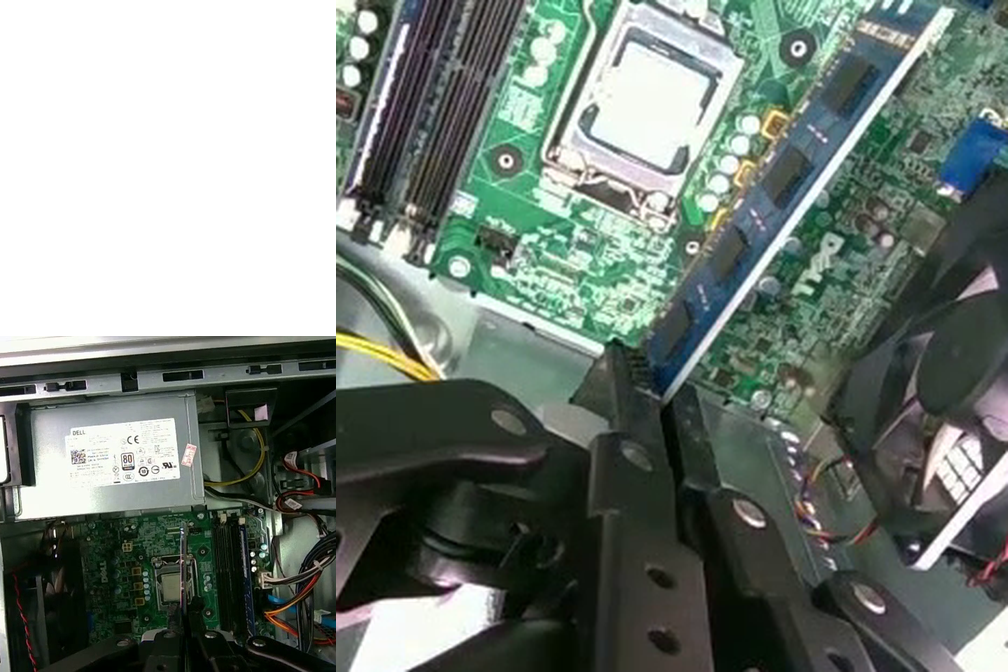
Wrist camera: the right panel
To fit around the processor socket @ (646, 89), the fingers should spread 2 inches.
From the viewpoint of this photo, the black fan @ (990, 359) is 9 inches away.
From one end to the other, the processor socket @ (646, 89) is roughly 3 inches.
